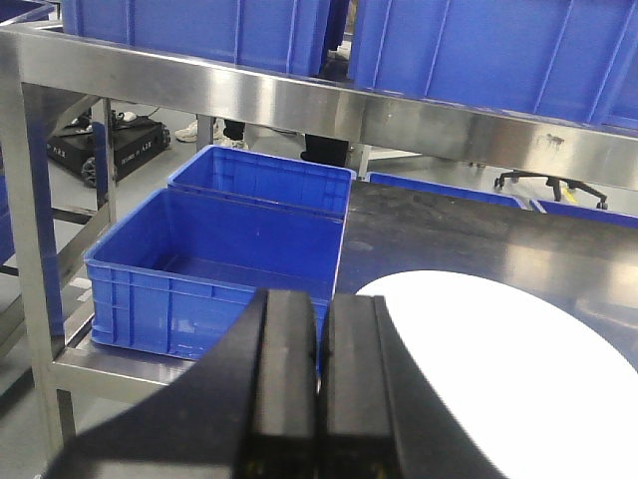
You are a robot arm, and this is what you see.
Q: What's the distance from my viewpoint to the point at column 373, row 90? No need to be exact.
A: 57 cm
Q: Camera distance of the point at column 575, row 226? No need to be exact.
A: 59 cm
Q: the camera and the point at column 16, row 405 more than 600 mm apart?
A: yes
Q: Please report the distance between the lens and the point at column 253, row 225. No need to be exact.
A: 112 cm
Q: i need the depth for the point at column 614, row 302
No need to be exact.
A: 43 cm
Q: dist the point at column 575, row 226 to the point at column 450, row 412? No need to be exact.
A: 60 cm
